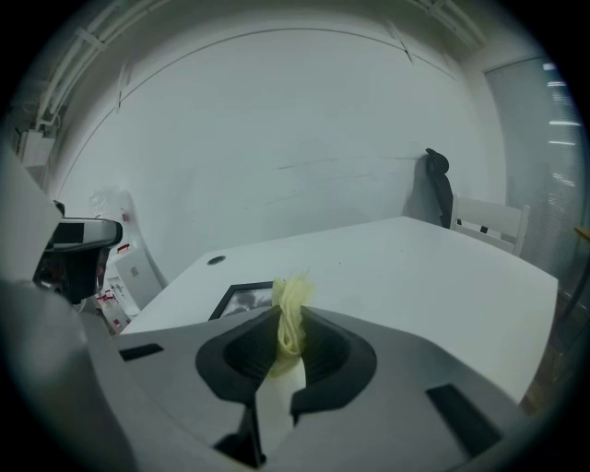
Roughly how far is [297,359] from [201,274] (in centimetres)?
38.7

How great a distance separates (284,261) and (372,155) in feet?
2.569

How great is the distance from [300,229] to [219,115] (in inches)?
31.34

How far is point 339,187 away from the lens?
0.719 m

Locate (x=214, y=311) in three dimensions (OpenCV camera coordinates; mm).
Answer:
(-133, 124, 198)

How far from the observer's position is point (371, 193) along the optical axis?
0.736 meters

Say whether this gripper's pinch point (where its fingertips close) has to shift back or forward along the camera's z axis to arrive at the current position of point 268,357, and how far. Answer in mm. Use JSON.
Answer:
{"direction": "back", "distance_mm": 23}

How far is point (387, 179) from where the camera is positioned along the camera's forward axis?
715mm

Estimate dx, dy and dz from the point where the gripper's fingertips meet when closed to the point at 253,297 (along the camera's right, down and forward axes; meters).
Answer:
(-0.063, 0.053, 0.123)

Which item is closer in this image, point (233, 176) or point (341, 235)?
point (341, 235)

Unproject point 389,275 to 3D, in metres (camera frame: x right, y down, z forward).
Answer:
(0.177, 0.071, 0.224)

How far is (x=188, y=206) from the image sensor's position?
0.702m

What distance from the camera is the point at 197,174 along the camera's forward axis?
0.657 meters

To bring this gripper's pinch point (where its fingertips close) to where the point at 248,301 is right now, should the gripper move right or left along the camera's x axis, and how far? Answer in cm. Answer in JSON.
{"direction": "left", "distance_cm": 7.1}

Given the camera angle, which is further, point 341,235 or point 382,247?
point 341,235

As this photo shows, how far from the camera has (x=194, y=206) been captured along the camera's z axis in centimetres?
70.6

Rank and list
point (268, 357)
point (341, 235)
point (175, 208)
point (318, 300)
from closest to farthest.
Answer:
point (268, 357)
point (318, 300)
point (341, 235)
point (175, 208)

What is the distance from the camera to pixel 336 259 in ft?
1.043

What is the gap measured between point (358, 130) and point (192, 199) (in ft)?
3.371

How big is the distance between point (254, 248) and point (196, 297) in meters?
0.257

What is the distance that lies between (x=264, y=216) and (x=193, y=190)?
0.450 m

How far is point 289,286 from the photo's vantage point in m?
0.121

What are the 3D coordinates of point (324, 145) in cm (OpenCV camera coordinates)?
(16.4, -48.7, 65.2)

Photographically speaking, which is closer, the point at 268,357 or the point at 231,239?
the point at 268,357

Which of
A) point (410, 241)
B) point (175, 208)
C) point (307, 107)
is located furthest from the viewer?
point (175, 208)

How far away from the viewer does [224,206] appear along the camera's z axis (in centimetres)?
71.8

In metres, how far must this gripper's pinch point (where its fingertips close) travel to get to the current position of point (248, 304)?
0.141
